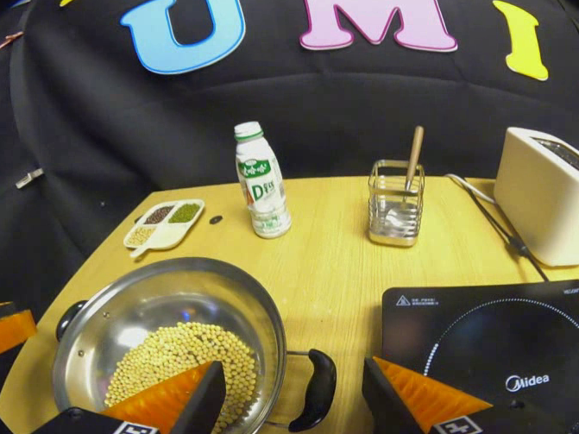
Query: The point at (453,381) and the white bottle at pixel (263,183): distance?
Result: 36.0 cm
Query: Report the depth value at the point at (442,272).
Result: 32.4 cm
Query: What distance separates the spoon at pixel (395,209) from the point at (191,206)?
Result: 41.5 cm
Query: the camera and the white bottle at pixel (263,183) more than 70 cm apart?
Result: no
Query: Which is the closer of the two, the spoon at pixel (395,209) or the point at (191,206)?
Result: the spoon at pixel (395,209)
Query: The point at (453,381) further away than the point at (292,264)?
Result: no
